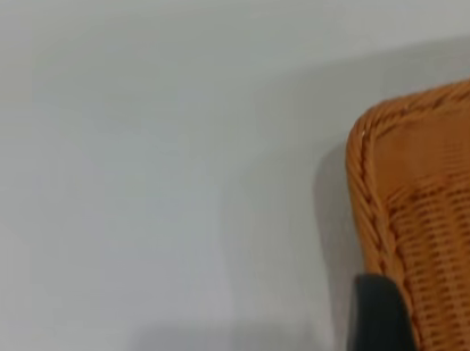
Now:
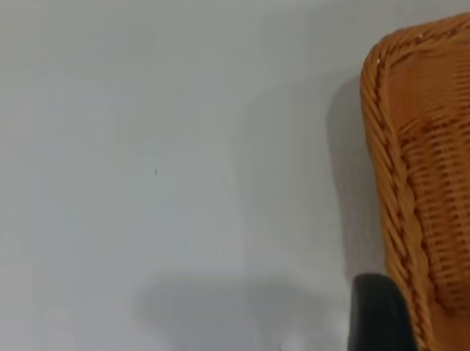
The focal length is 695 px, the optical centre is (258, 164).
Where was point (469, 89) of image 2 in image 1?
[456, 157]
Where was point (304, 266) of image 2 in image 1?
[291, 341]
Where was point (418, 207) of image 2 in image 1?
[407, 279]
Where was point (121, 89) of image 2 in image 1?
[102, 157]
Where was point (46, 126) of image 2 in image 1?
[24, 196]
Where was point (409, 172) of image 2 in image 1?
[397, 242]
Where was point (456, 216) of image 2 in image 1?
[447, 288]
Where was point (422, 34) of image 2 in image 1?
[408, 106]
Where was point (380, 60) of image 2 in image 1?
[365, 133]
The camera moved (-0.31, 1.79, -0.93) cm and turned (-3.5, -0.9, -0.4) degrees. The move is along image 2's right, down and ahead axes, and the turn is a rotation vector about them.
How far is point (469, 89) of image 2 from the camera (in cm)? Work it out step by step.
In image 1: (456, 157)
Lens distortion: small
Without the rotation = (456, 157) rotated by (3.5, 0.9, 0.4) degrees = (469, 116)
Disparity in y = 116 - 89 = 27 px
Pixels from centre = 116 - 164 = -48 px
Depth = (focal length * move down - pixels from centre * move ahead) / disparity = (695 * 1.79 - (-48) * (-0.93)) / 27 = (1244.05 - 44.64) / 27 = 1199.41 / 27 = 44.4 cm
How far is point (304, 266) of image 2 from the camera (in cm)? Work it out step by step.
In image 1: (291, 341)
Lens distortion: small
Without the rotation = (291, 341) rotated by (3.5, 0.9, 0.4) degrees = (300, 297)
Disparity in y = 297 - 266 = 31 px
Pixels from centre = 297 - 164 = 133 px
Depth = (focal length * move down - pixels from centre * move ahead) / disparity = (695 * 1.79 - 133 * (-0.93)) / 31 = (1244.05 - (-123.69)) / 31 = 1367.74 / 31 = 44.1 cm
